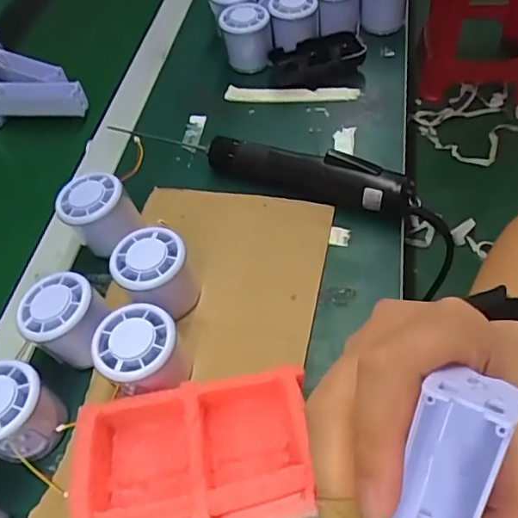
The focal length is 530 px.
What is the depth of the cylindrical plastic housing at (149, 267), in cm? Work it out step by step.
Edge pixels: (125, 236), (192, 309)
True size ≈ 7.9 cm
Apparent size = √((192 − 125)² + (309 − 236)²) = 99 px
Depth = focal length × true size / apparent size = 530 × 7.9 / 99 = 42.3 cm
